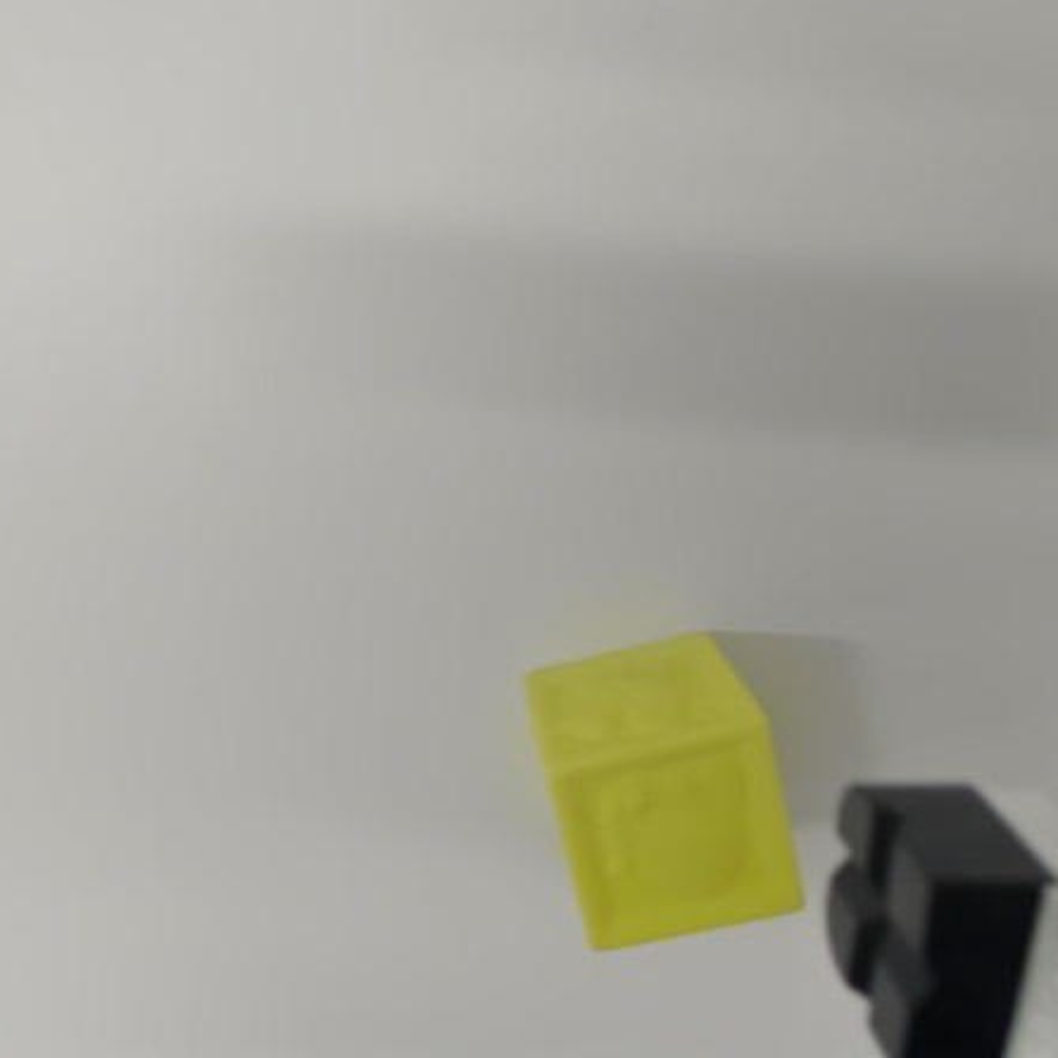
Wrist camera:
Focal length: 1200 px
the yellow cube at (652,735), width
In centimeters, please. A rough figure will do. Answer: 5 cm
